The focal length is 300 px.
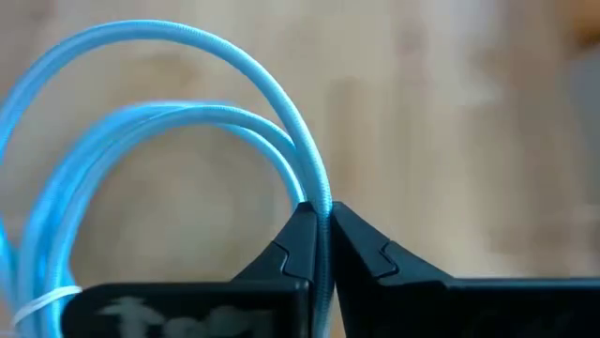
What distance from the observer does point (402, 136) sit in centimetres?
21.3

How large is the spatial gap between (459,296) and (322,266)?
6.1 cm

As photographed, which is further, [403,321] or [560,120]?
[560,120]

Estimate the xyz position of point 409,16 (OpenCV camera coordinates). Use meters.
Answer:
(0.091, -0.122, 0.244)

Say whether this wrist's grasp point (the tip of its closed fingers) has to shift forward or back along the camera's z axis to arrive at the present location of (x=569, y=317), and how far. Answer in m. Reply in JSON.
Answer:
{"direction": "back", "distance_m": 0.073}

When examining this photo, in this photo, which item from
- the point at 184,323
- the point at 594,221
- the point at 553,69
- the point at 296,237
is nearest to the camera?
the point at 184,323

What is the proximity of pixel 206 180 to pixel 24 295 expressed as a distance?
0.091m

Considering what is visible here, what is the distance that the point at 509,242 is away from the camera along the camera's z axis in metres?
0.210

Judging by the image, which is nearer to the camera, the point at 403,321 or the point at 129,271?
the point at 403,321

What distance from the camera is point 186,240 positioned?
0.165 m

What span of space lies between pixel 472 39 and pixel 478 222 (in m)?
0.152

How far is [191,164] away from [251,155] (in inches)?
1.38

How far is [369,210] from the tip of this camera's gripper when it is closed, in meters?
0.091

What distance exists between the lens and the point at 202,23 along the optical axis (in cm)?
20.2

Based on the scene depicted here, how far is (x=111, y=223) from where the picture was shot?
0.524ft

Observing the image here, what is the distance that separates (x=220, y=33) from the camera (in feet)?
0.665

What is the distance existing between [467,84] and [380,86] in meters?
0.077

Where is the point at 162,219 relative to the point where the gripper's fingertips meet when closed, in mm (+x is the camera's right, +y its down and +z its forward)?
(-83, 9, 56)

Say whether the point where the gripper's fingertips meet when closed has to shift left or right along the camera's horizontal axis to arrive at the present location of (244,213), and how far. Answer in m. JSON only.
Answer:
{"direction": "left", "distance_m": 0.040}

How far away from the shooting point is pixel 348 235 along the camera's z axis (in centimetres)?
8.1

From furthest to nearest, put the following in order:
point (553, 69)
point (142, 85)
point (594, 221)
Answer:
point (553, 69) → point (594, 221) → point (142, 85)

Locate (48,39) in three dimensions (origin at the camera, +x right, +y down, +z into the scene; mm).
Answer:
(-145, -75, 177)

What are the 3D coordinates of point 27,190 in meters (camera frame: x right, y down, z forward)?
(-0.137, 0.011, 0.154)

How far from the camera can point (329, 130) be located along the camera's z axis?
0.201 m

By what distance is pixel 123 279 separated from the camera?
154 mm

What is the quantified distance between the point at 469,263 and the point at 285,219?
0.125m
